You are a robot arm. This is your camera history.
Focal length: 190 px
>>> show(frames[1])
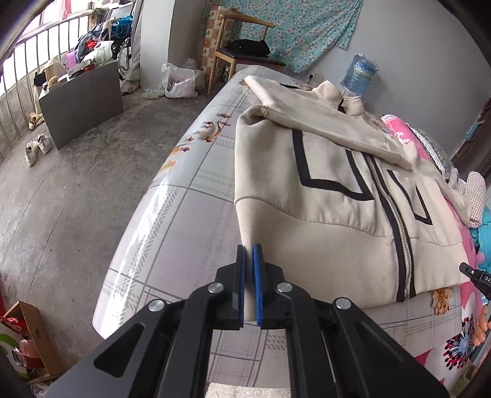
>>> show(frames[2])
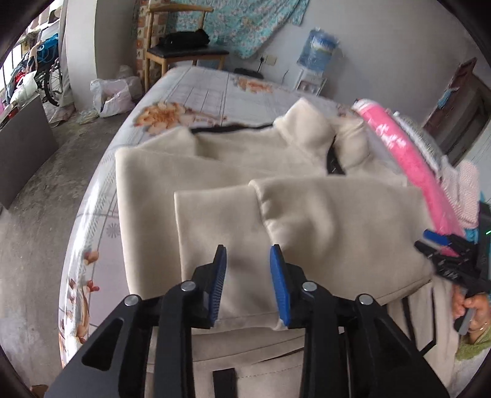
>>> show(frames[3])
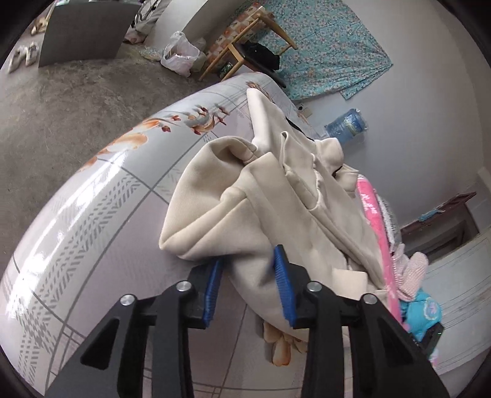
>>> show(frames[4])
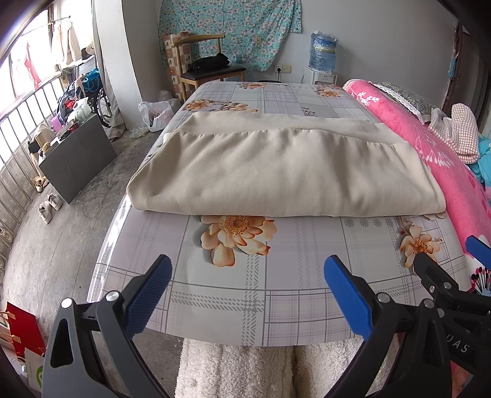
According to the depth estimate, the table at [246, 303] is seventeen centimetres from the camera.
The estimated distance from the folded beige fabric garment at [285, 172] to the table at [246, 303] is sixteen centimetres.
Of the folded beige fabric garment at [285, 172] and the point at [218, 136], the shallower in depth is the folded beige fabric garment at [285, 172].
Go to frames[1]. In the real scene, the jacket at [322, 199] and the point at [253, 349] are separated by sixteen centimetres, point to point.
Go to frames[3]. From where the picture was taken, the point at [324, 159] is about thirty-nine centimetres away.
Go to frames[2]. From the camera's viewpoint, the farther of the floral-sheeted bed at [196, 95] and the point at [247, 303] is the floral-sheeted bed at [196, 95].
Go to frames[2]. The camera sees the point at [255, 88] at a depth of thirty-seven centimetres.
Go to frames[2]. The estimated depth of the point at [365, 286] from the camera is fifteen centimetres.
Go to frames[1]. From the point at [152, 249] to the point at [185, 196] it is six centimetres.
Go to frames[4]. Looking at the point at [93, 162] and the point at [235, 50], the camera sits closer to the point at [93, 162].
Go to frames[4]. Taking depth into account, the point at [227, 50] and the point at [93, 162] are one hundred fifty-four centimetres apart.
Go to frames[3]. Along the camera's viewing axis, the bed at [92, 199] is eight centimetres out.
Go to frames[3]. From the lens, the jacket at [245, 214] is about twelve centimetres away.
